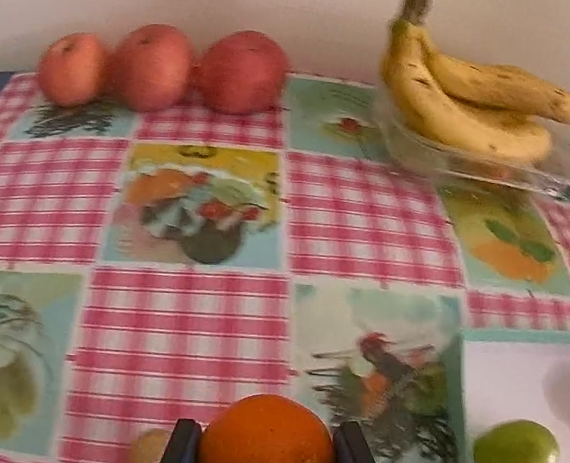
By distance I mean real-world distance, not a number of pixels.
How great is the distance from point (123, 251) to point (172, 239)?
33 mm

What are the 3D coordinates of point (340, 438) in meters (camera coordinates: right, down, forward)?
(0.014, 0.050, 0.097)

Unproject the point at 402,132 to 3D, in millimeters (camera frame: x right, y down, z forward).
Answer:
(86, -74, 305)

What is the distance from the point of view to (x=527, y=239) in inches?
13.06

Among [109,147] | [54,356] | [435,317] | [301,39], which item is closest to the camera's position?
[54,356]

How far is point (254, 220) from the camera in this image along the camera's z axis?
11.61 inches

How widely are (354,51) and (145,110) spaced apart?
21.6 centimetres

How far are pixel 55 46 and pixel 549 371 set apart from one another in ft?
1.583

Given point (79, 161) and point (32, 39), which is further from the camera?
point (32, 39)

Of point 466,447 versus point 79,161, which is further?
point 79,161

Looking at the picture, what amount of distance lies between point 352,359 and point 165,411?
112 mm

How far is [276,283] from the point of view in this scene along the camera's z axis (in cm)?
26.7

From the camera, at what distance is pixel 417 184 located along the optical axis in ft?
1.159

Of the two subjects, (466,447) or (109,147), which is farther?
(109,147)

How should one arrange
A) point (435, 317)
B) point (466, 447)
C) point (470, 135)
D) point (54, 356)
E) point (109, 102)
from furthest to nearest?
point (109, 102) → point (470, 135) → point (435, 317) → point (54, 356) → point (466, 447)

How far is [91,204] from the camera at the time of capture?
0.285m

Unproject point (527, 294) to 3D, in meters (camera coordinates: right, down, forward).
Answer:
(0.184, 0.040, 0.290)

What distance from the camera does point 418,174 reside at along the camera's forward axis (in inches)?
14.28

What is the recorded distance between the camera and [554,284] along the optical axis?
0.302 m

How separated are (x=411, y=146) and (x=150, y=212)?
0.632 feet

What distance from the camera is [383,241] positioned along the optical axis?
0.977 feet

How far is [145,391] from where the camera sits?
0.215 m

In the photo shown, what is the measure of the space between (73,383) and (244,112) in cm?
25.8
